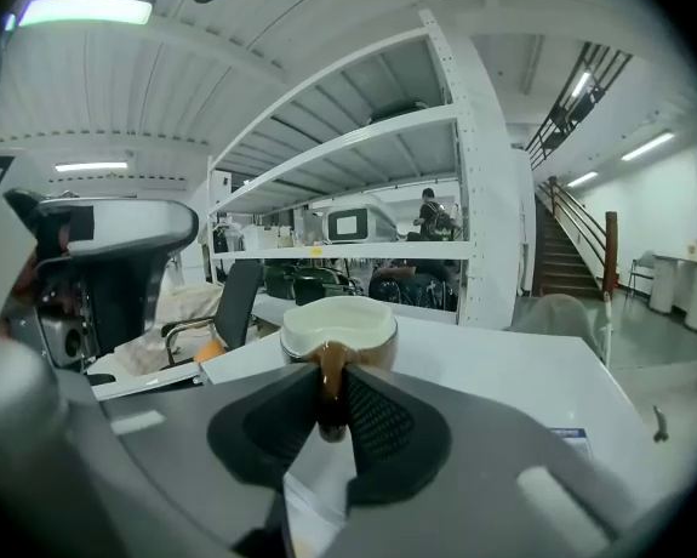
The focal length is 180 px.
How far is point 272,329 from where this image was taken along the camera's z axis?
1.176 meters

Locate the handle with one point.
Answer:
(332, 385)

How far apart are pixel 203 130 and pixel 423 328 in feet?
11.168

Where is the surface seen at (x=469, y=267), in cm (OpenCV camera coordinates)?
(33.3, -3.0, 45.5)

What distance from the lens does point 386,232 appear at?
0.809m

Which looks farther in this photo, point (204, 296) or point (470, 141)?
point (204, 296)

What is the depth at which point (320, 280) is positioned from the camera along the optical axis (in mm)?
1048

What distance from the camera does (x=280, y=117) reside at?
0.814 m

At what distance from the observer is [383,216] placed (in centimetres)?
79.4

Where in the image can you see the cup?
(340, 328)

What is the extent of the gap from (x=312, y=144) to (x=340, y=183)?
490 millimetres

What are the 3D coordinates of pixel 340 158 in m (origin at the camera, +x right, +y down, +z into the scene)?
(-0.034, -0.556, 0.750)

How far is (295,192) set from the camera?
117.6 cm

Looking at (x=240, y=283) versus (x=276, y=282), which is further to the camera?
(x=276, y=282)

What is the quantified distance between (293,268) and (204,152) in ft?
9.559

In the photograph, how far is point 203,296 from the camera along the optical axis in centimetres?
110.4

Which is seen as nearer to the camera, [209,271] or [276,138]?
[276,138]

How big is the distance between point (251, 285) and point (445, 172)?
3.751ft

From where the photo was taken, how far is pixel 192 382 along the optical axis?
14.5 cm
